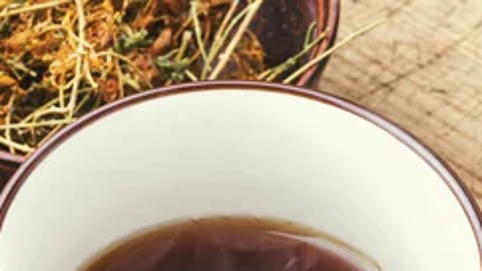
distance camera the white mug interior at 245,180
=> That's 48.3 cm.
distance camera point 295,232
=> That's 48.8 cm.
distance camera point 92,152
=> That's 46.2 cm.
